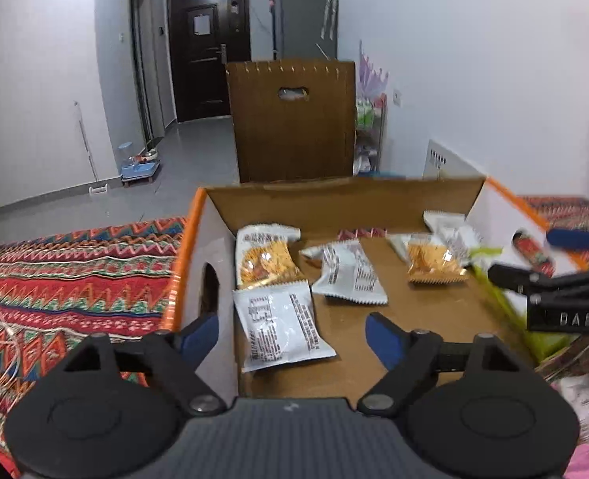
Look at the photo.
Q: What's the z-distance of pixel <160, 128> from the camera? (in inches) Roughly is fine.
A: 133 inches
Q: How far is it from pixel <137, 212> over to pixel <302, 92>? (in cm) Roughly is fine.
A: 154 centimeters
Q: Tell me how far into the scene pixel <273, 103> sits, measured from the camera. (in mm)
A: 822 millimeters
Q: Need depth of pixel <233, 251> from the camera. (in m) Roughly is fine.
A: 0.29 meters
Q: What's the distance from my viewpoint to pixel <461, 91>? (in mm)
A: 932 millimeters
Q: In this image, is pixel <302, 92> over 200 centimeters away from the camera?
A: no
